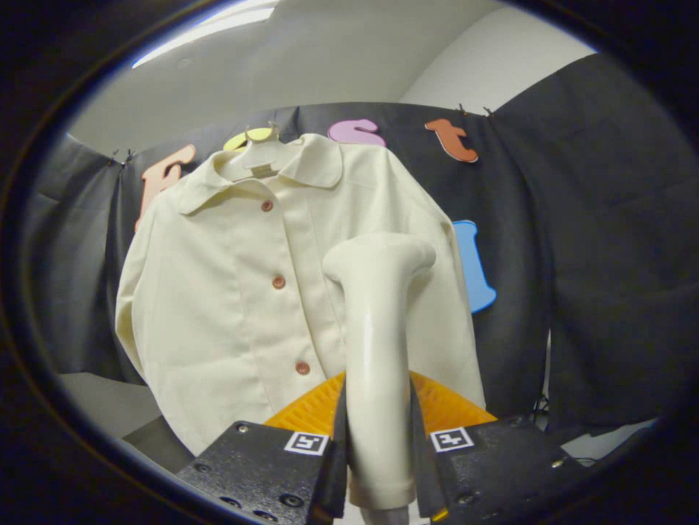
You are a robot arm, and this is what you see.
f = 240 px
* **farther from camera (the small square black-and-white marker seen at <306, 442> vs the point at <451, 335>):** the point at <451, 335>
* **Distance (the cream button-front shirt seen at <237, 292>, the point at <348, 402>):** 7 inches
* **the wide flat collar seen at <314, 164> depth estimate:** 12 inches
